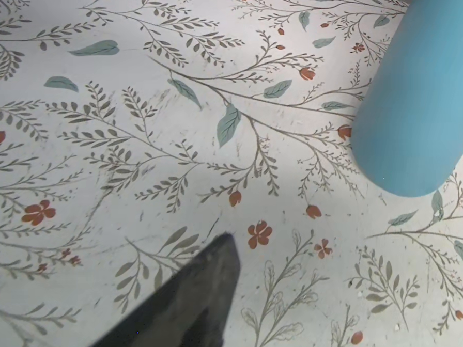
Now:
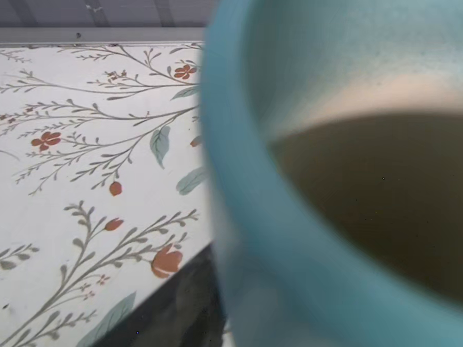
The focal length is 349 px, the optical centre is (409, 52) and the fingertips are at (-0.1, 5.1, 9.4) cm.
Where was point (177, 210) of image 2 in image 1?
[313, 53]
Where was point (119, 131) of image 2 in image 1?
[282, 5]
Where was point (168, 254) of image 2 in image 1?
[307, 71]
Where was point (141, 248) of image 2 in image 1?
[294, 62]
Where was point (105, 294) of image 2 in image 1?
[277, 74]
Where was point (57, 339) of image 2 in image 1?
[255, 83]
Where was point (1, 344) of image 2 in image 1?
[231, 74]
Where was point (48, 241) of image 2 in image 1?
[249, 42]
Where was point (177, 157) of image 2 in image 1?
[313, 29]
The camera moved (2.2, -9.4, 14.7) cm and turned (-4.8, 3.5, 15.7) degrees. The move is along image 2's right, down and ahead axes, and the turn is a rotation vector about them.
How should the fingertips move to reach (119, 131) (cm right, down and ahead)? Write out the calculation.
In image 1: (282, 5)
Lens distortion: small
With the camera's turn undone = (282, 5) rotated by (4.8, -3.5, -15.7) degrees = (244, 14)
Disparity in x = 244 - 119 = 125 px
Pixels from centre = 244 - 409 = -165 px
Depth = (focal length * move right - pixels from centre * move ahead) / disparity = (349 * 2.2 - (-165) * 14.7) / 125 = (767.8 - (-2425.5)) / 125 = 3193.3 / 125 = 25.5 cm
Right of the camera: about -21.3 cm
Down from the camera: about 5.4 cm
Offset = (right, down, depth) - fingertips = (-21.3, 5.4, 25.5) - (-0.1, 5.1, 9.4) = (-21.2, 0.3, 16.1) cm
Between the fingers? no
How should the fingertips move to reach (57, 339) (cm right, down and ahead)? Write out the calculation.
In image 1: (255, 83)
Lens distortion: small
With the camera's turn undone = (255, 83) rotated by (4.8, -3.5, -15.7) degrees = (241, 99)
Disparity in y = 99 - 339 = -240 px
Pixels from centre = 99 - 52 = 47 px
Depth = (focal length * move down - pixels from centre * move ahead) / disparity = (349 * (-9.4) - 47 * 14.7) / (-240) = (-3280.6 - 690.9) / (-240) = -3971.5 / (-240) = 16.5 cm
Right of the camera: about -16.8 cm
Down from the camera: about 12.7 cm
Offset = (right, down, depth) - fingertips = (-16.8, 12.7, 16.5) - (-0.1, 5.1, 9.4) = (-16.7, 7.6, 7.1) cm
Between the fingers? no
